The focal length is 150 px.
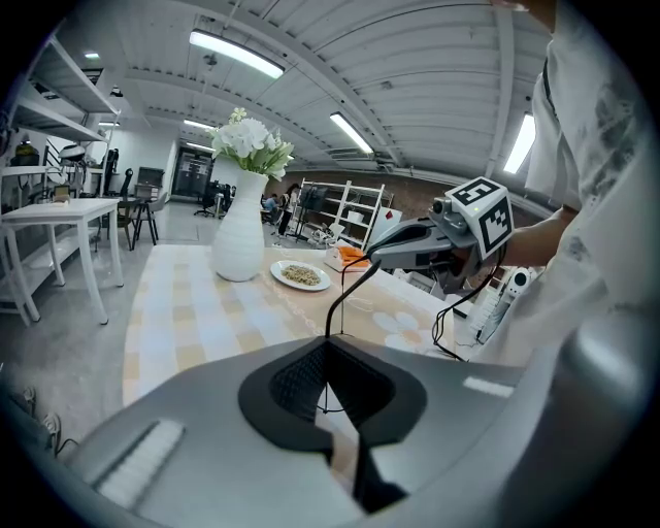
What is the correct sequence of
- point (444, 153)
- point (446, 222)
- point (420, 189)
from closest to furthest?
point (446, 222)
point (444, 153)
point (420, 189)

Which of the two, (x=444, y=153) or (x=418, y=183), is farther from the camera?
(x=418, y=183)

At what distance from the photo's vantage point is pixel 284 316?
236mm

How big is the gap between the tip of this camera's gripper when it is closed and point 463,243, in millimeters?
168

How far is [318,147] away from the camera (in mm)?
3776

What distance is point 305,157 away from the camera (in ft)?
15.45

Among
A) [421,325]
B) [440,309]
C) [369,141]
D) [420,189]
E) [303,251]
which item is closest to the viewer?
[421,325]

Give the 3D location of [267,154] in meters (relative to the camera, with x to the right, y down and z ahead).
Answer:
(-0.106, -0.201, 0.249)

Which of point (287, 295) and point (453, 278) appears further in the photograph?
point (287, 295)

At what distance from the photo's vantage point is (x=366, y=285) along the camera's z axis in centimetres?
46.7

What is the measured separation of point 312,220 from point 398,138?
3.23 meters

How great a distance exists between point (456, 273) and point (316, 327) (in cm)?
21.6

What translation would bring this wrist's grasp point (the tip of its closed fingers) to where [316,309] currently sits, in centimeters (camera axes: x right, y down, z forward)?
(-2.2, 3.8, 16.8)

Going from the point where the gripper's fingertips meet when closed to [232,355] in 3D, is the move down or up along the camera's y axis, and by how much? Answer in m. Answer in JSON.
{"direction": "down", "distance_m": 0.053}

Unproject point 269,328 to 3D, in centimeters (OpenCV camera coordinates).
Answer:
(-7.6, 9.6, 20.2)

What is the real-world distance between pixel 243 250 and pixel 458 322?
332.1 centimetres

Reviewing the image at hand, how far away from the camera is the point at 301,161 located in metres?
4.92

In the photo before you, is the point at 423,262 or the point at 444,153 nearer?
the point at 423,262

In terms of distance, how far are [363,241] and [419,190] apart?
1.93 metres

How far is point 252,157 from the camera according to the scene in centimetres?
22.2

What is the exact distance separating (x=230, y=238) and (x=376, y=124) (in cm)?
333.7

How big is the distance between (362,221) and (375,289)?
3700mm

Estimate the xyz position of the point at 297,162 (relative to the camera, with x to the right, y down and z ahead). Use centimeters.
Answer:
(-94.0, -352.6, 496.3)

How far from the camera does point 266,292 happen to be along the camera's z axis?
11.10 inches

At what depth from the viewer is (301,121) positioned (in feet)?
9.17

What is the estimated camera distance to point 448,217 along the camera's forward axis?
0.17 meters

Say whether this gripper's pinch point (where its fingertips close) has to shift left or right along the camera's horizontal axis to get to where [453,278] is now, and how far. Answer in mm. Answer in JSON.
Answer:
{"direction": "right", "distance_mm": 174}
